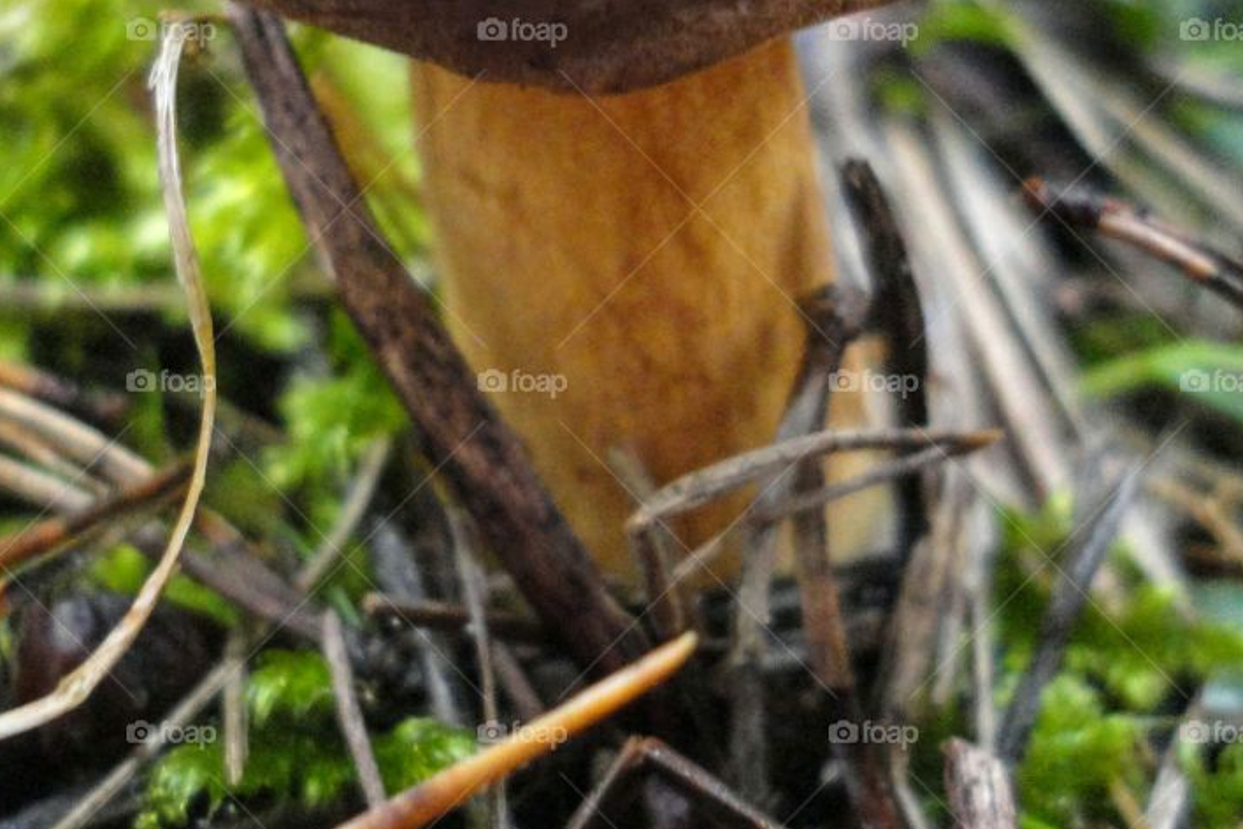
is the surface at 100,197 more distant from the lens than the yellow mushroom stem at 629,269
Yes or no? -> yes
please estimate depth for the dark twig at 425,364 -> 10.9 centimeters
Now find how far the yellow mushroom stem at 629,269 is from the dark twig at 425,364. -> 1.5 centimeters
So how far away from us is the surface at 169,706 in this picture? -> 10.9 centimeters
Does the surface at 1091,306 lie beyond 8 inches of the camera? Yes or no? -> no
